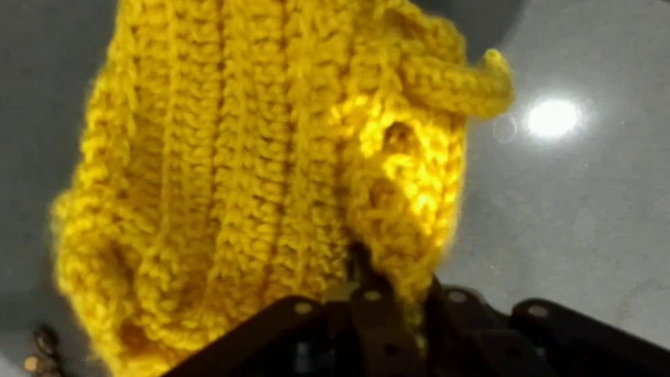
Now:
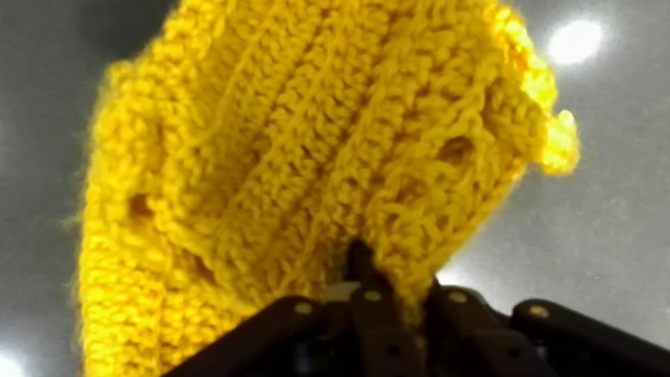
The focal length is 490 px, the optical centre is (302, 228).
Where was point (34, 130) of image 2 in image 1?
out of view
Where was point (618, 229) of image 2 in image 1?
hidden
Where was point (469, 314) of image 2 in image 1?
on the gripper
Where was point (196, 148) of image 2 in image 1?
moved
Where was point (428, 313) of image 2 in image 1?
on the gripper
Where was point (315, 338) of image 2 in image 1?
on the gripper
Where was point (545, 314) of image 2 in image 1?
on the gripper
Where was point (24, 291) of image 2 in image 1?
out of view
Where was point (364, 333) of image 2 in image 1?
on the gripper
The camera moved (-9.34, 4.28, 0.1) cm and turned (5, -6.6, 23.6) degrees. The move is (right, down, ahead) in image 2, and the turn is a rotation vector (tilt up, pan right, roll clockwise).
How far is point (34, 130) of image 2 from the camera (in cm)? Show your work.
In image 1: out of view, so can't triangulate
Estimated depth: about 19.0 cm
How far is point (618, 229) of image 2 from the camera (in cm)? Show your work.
In image 1: hidden, so can't triangulate
Estimated depth: about 20.4 cm
